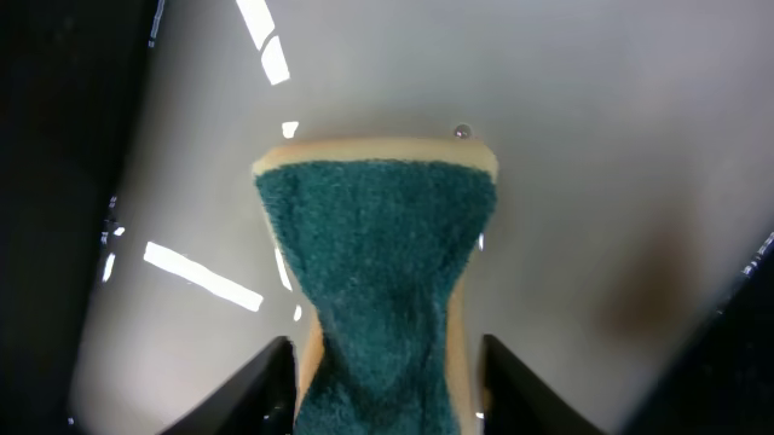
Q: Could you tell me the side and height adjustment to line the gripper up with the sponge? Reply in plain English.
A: 0.1 centimeters left and 4.0 centimeters up to line up with the sponge.
